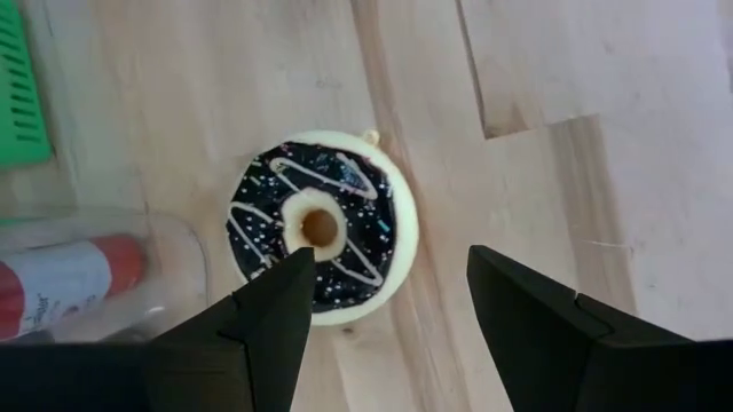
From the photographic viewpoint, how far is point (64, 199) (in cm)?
21.4

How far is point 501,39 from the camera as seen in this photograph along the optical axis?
0.500 feet

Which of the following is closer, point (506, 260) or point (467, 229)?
point (506, 260)

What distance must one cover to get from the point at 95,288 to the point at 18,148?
0.289 ft

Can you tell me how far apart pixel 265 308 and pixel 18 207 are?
0.24 metres

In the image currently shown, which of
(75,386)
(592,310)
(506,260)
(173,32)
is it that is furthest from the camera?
(173,32)

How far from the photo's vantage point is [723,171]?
0.14 metres

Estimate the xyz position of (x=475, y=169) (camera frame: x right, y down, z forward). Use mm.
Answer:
(47, -14, 159)

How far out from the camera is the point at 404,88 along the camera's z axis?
0.535 feet

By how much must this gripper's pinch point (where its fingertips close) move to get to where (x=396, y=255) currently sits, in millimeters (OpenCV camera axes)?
(2, 1, 33)

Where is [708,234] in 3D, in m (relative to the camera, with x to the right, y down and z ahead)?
(0.131, 0.012, 0.141)

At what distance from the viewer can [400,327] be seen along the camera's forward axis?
17.3 cm

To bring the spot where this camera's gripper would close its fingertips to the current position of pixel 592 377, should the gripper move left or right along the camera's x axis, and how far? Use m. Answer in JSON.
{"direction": "right", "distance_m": 0.025}

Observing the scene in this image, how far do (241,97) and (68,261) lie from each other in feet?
0.35

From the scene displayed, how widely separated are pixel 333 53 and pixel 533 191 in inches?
4.19

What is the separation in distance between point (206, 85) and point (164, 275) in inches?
4.10

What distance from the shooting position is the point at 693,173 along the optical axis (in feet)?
0.46

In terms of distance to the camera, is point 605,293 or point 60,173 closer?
point 605,293

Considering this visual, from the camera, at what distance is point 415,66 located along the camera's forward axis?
0.16 meters

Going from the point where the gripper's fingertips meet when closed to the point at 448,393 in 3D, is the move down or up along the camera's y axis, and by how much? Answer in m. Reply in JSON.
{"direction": "down", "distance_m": 0.069}

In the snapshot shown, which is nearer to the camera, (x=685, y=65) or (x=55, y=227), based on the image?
(x=685, y=65)

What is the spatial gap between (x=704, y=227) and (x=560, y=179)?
55 millimetres

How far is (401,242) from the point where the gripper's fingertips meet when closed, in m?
0.03

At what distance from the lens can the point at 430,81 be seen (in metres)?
0.16

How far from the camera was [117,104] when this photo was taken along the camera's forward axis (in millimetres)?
200

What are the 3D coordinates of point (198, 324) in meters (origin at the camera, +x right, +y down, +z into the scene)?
(-0.029, 0.021, 0.064)

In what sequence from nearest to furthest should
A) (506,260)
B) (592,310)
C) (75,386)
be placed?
(75,386) < (592,310) < (506,260)
